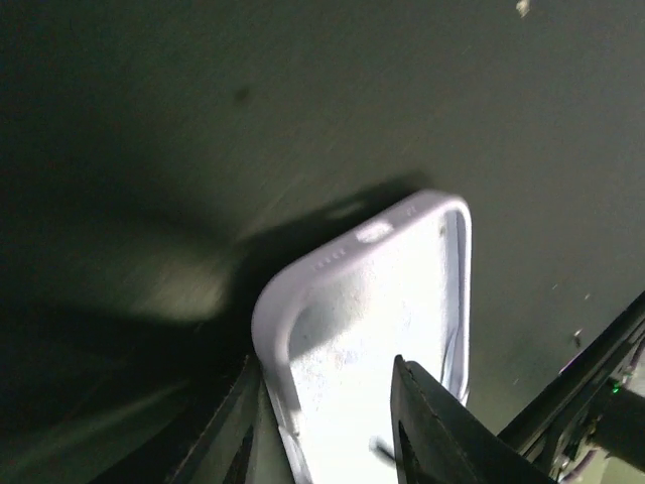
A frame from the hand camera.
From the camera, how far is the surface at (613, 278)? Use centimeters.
~31.5 centimeters
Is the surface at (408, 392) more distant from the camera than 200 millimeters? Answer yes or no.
no
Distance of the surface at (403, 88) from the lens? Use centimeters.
~10.3 centimeters
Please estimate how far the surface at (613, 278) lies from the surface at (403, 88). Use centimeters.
~30.8 centimeters
